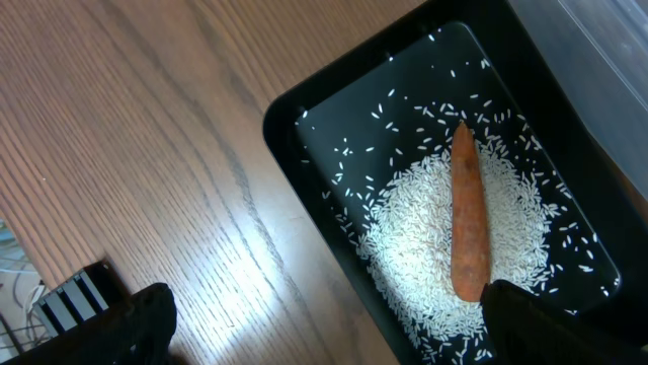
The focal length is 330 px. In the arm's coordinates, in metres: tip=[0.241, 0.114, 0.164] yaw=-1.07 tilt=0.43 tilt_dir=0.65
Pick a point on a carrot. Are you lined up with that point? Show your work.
Carrot: pixel (471, 242)
Spot straight below the gripper: (339, 219)
Error right in the image ≈ 0.095 m
Error up in the image ≈ -0.011 m
Image right, in the arm's axes = (cos(yaw), sin(yaw)) = (cos(-1.07), sin(-1.07)) = (0.480, -0.877)
Image up, in the arm's axes = (-sin(yaw), cos(yaw)) = (0.877, 0.480)
Move = error right * image right + error up * image up = 0.095 * (0.480, -0.877) + (-0.011) * (0.877, 0.480) = (0.036, -0.089) m
Goal = tip + move = (0.241, 0.114) + (0.036, -0.089) = (0.277, 0.025) m
Distance to move = sqrt(0.036^2 + (-0.089)^2) = 0.096 m
Lined up (within 0.02 m)? 0.096 >= 0.02, so no
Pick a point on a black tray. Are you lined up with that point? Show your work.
Black tray: pixel (530, 94)
Spot straight below the gripper: (339, 219)
Error right in the image ≈ 0.138 m
Error up in the image ≈ 0.096 m
Image right, in the arm's axes = (cos(yaw), sin(yaw)) = (cos(-1.07), sin(-1.07)) = (0.480, -0.877)
Image up, in the arm's axes = (-sin(yaw), cos(yaw)) = (0.877, 0.480)
Move = error right * image right + error up * image up = 0.138 * (0.480, -0.877) + 0.096 * (0.877, 0.480) = (0.150, -0.075) m
Goal = tip + move = (0.241, 0.114) + (0.150, -0.075) = (0.391, 0.039) m
Distance to move = sqrt(0.150^2 + (-0.075)^2) = 0.168 m
Lined up (within 0.02 m)? 0.168 >= 0.02, so no
